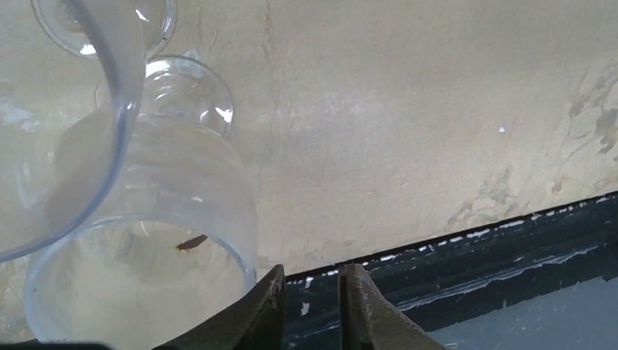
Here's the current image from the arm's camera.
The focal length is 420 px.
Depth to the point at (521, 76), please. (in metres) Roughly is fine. 0.33m
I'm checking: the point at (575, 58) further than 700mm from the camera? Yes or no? No
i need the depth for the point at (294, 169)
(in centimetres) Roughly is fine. 31cm
